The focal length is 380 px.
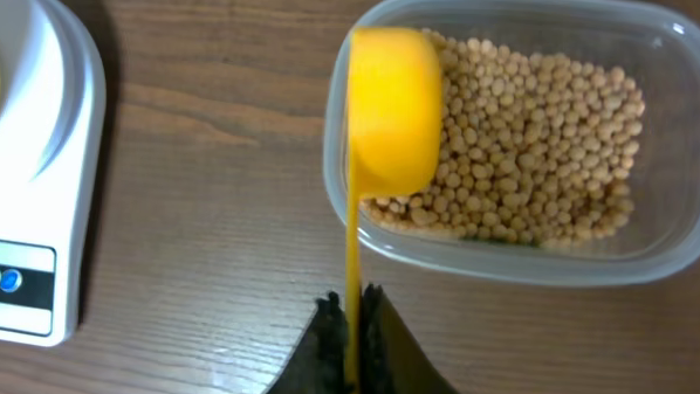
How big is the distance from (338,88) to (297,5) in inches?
4.55

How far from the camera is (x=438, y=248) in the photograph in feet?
0.524

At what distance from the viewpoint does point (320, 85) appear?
9.35 inches

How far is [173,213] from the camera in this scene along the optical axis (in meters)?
0.238

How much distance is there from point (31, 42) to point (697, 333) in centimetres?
41.0

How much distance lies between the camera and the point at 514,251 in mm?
161

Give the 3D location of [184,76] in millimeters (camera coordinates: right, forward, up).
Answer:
(-108, 243, 78)

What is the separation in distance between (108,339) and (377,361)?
0.237 m

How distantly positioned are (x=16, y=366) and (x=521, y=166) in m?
0.326

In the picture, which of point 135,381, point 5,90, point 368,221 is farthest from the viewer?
point 135,381

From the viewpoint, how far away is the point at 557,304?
0.221 meters

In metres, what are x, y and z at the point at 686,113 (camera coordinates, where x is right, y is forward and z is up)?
(0.142, 0.162, 0.035)

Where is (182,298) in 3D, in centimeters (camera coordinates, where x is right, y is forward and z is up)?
(-10.5, 23.4, -6.3)

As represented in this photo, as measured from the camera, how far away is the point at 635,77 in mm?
179

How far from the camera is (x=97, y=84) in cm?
22.8

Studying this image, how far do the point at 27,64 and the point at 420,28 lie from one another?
8.57 inches

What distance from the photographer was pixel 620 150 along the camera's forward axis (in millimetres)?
187

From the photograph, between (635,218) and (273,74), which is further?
(273,74)

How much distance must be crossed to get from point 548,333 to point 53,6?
352 mm

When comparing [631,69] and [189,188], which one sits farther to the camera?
[189,188]

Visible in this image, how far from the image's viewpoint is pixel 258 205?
0.235 meters

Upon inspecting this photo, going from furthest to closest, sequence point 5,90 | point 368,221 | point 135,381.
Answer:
point 135,381, point 5,90, point 368,221

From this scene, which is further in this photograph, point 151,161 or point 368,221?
point 151,161
